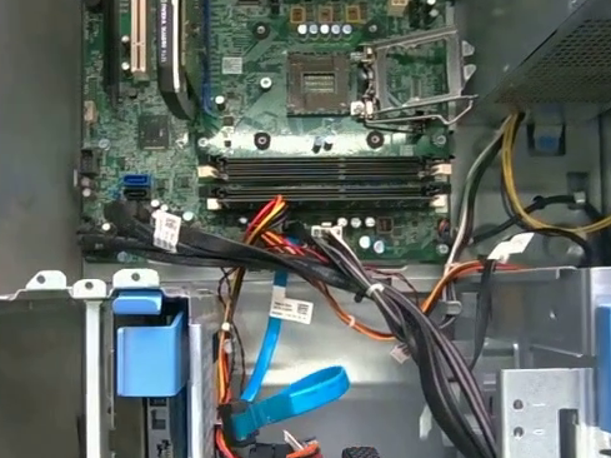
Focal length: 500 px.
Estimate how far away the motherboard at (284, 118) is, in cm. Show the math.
Actual span ≈ 24.1 cm
Opposite edges: (84, 118), (456, 118)
Apparent span = 456 - 84 = 372 px
Depth = focal length × actual span / apparent span = 500 × 24.1 / 372 = 32.4 cm
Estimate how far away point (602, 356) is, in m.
0.178
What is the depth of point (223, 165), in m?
0.319
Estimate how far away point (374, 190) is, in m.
0.318
